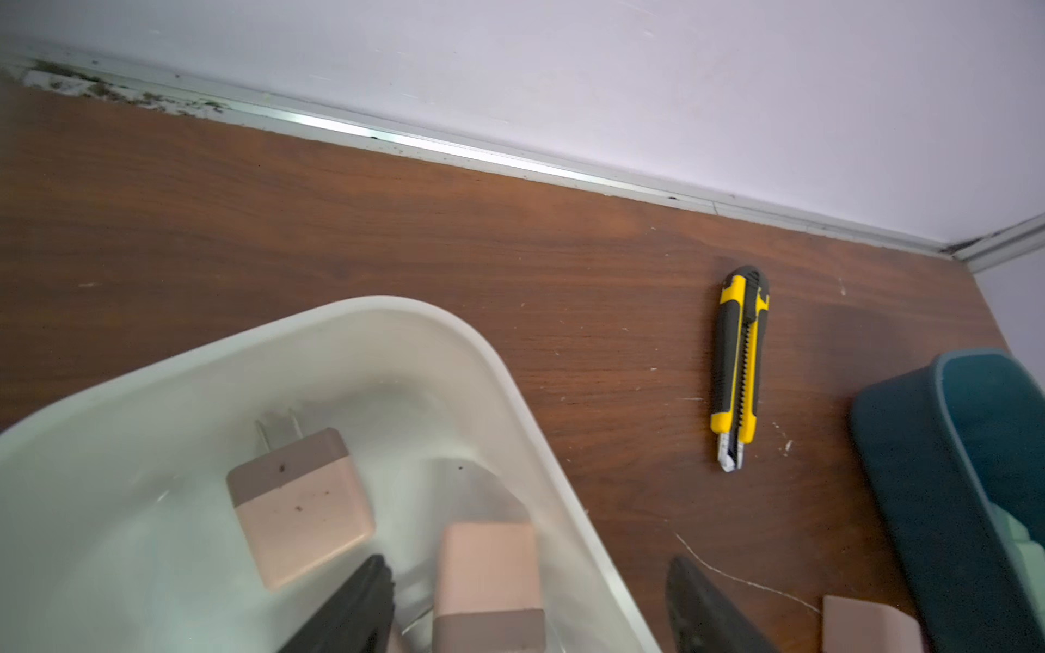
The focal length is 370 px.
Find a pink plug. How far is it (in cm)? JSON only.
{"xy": [489, 583], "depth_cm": 15.2}
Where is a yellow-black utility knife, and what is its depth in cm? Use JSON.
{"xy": [738, 368], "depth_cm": 26.7}
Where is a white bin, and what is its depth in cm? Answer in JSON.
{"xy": [497, 362], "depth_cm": 14.5}
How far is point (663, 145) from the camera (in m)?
0.309
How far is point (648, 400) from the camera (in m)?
0.248
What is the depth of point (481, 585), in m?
0.152
